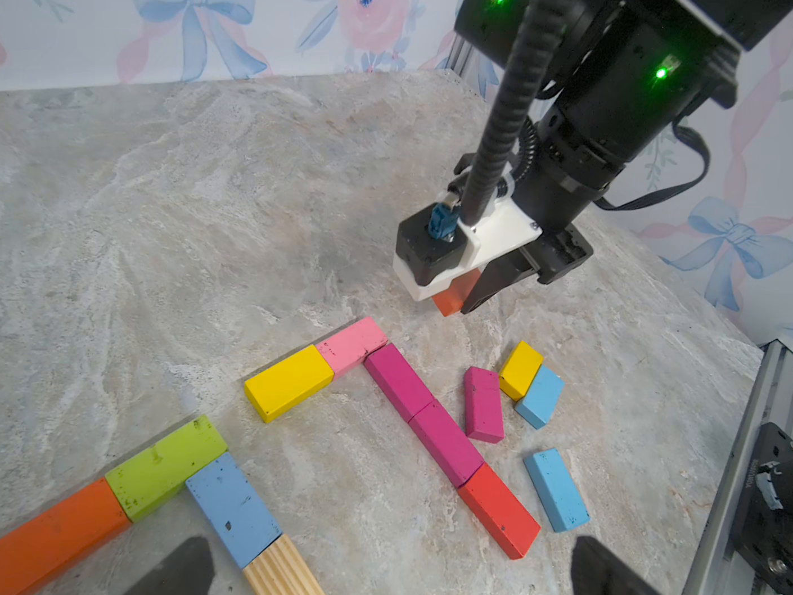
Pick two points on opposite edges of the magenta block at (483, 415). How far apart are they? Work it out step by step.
Actual size: about 6.2 cm
Opposite edges: (483, 369), (484, 441)
Apparent size = sqrt((484 - 483)^2 + (441 - 369)^2) = 72 px
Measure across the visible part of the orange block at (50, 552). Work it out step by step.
Actual size: about 3.1 cm
Opposite edges: (31, 520), (62, 572)
Apparent size = sqrt((62 - 31)^2 + (572 - 520)^2) = 61 px
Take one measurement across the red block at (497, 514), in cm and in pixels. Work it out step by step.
Actual size: about 3.2 cm
Opposite edges: (484, 526), (517, 499)
Apparent size = sqrt((517 - 484)^2 + (526 - 499)^2) = 43 px
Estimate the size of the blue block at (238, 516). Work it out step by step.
Actual size: about 6.0 cm
Opposite edges: (205, 466), (262, 551)
Apparent size = sqrt((262 - 205)^2 + (551 - 466)^2) = 102 px
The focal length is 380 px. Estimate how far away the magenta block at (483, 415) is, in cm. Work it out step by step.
Distance = focal length * actual size / apparent size = 380 * 6.2 / 72 = 32.7 cm
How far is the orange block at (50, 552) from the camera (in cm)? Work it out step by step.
Distance = focal length * actual size / apparent size = 380 * 3.1 / 61 = 19.3 cm
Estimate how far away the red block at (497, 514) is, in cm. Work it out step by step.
Distance = focal length * actual size / apparent size = 380 * 3.2 / 43 = 28.3 cm
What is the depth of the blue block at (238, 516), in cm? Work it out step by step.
Distance = focal length * actual size / apparent size = 380 * 6.0 / 102 = 22.4 cm
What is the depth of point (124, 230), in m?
0.324
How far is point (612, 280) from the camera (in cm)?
52.3
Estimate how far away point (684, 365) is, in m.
0.475
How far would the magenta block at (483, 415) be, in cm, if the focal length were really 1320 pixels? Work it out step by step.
Distance = focal length * actual size / apparent size = 1320 * 6.2 / 72 = 113.7 cm
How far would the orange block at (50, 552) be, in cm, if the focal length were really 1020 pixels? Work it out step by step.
Distance = focal length * actual size / apparent size = 1020 * 3.1 / 61 = 51.8 cm
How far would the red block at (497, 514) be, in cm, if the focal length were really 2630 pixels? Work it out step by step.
Distance = focal length * actual size / apparent size = 2630 * 3.2 / 43 = 195.7 cm
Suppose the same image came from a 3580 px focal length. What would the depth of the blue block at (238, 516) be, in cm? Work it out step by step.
Distance = focal length * actual size / apparent size = 3580 * 6.0 / 102 = 210.6 cm
